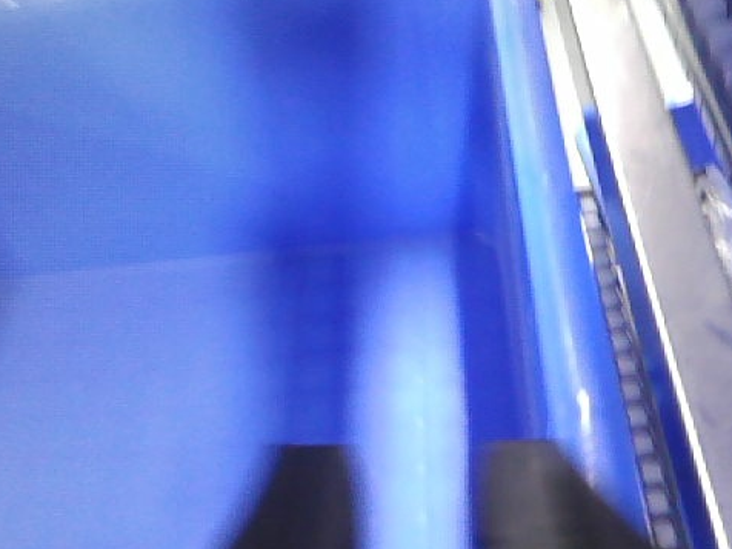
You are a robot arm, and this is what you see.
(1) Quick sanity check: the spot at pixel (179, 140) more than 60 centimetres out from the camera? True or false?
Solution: false
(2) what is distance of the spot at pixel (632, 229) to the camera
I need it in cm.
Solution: ~39.3 centimetres
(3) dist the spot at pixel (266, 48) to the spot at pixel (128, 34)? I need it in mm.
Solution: ~60 millimetres
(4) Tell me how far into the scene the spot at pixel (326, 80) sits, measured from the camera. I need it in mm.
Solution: ~366 millimetres
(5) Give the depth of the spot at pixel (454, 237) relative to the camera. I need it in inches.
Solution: ~17.0 inches
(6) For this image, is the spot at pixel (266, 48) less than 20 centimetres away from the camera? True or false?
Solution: false
